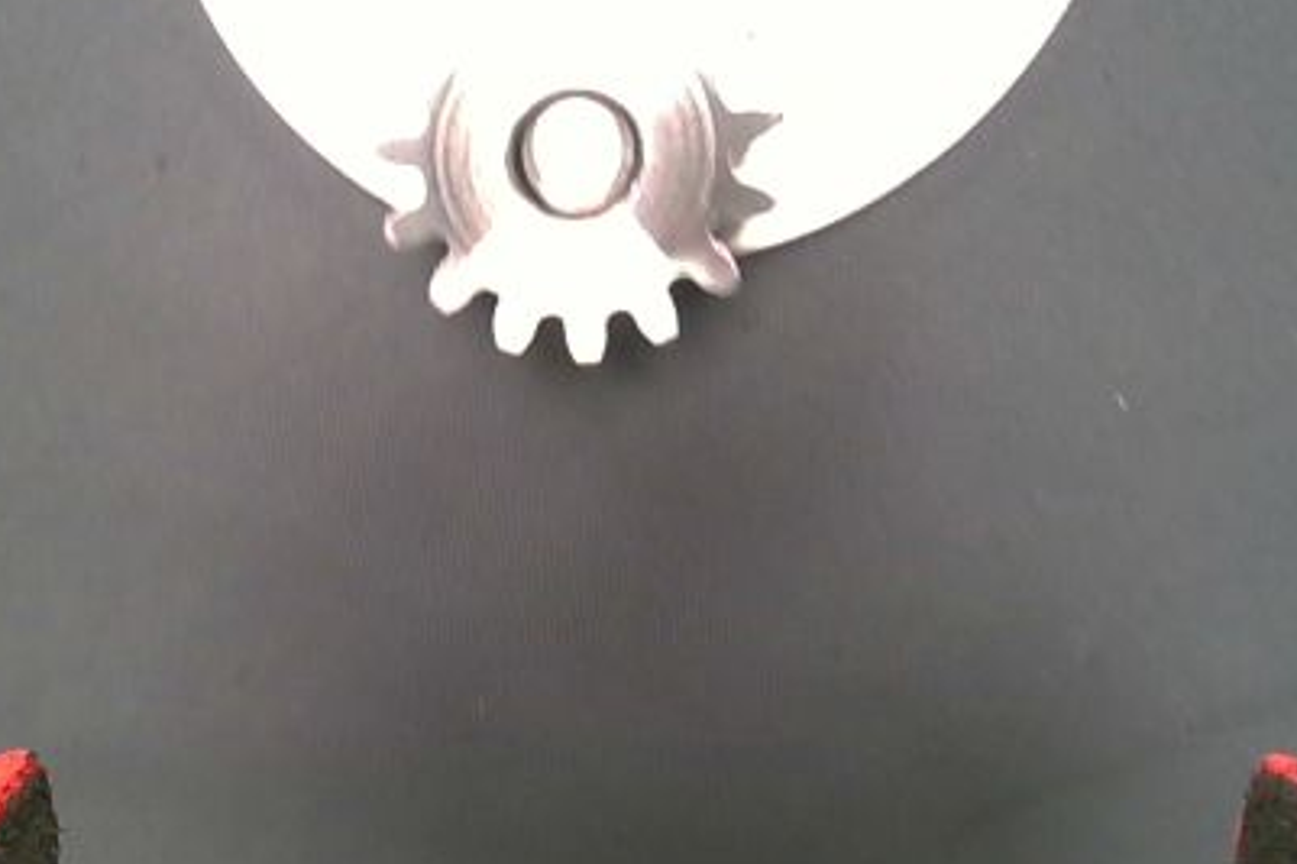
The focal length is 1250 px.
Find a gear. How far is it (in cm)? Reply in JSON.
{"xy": [583, 195], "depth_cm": 15.2}
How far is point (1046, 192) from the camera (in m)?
0.182
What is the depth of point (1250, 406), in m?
0.187
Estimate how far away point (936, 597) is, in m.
0.198
